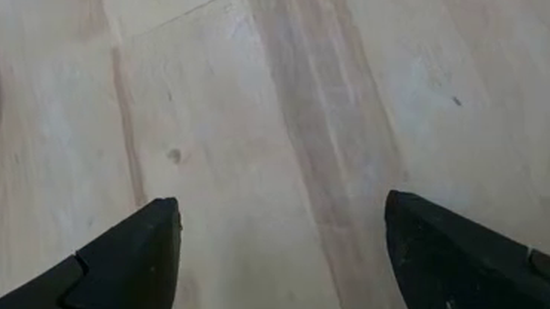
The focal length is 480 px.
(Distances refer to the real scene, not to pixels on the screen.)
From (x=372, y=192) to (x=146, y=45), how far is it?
7.6 cm

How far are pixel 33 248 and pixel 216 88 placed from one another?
0.071 meters

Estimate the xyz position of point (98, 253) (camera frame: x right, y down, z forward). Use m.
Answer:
(-0.027, 0.015, 0.074)

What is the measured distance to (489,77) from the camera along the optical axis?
0.107 meters

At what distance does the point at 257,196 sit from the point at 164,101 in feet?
0.126

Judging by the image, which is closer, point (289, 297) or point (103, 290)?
point (103, 290)

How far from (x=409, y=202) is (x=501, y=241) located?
0.074ft

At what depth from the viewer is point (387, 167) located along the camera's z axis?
110 mm

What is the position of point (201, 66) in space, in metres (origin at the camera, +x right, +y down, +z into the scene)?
(-0.020, -0.024, 0.129)

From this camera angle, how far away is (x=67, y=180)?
13.6cm

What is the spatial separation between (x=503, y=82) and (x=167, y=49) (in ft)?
0.279

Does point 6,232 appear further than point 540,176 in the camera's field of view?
Yes

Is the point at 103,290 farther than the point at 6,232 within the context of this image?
No

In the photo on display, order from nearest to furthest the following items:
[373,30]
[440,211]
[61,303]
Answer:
[61,303]
[440,211]
[373,30]

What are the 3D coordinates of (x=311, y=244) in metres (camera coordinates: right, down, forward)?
(0.008, 0.020, 0.112)

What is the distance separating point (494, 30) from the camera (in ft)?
0.355

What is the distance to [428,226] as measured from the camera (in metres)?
0.090

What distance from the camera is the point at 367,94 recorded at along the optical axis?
114mm

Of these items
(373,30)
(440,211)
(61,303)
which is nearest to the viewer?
(61,303)

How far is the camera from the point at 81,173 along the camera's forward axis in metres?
0.135

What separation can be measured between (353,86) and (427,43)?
0.019m

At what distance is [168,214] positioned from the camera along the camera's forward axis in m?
0.093

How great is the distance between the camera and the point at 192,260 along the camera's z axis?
12.0 centimetres
